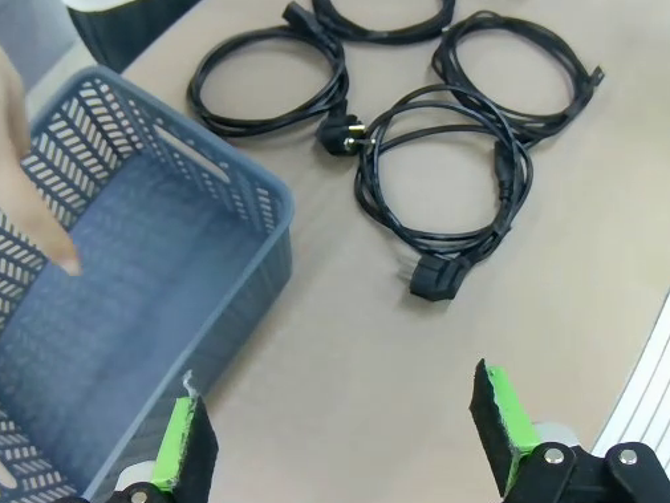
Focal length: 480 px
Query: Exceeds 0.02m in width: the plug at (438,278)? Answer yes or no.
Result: yes
